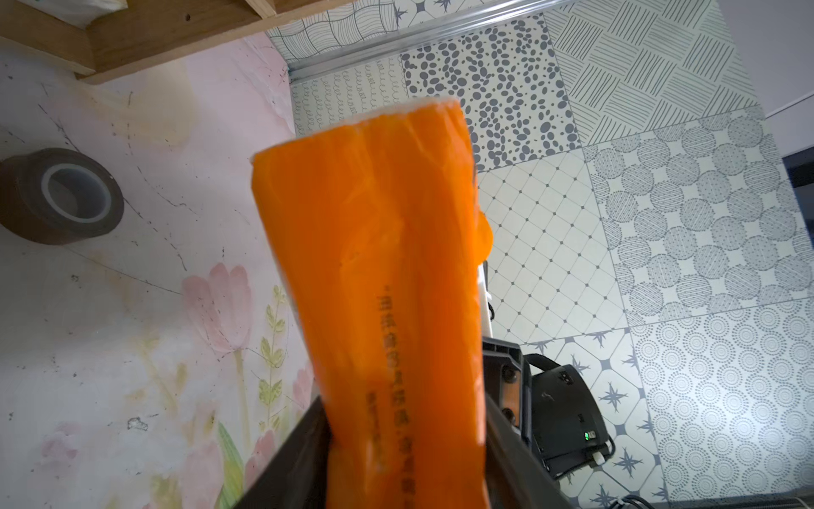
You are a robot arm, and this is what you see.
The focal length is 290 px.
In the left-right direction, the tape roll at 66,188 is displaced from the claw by 22.4 cm left.
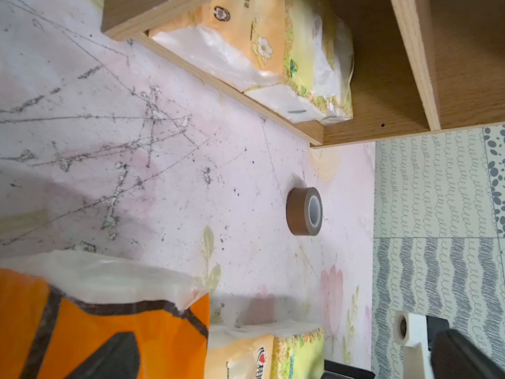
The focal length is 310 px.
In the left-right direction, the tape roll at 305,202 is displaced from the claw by 2.4 cm right.
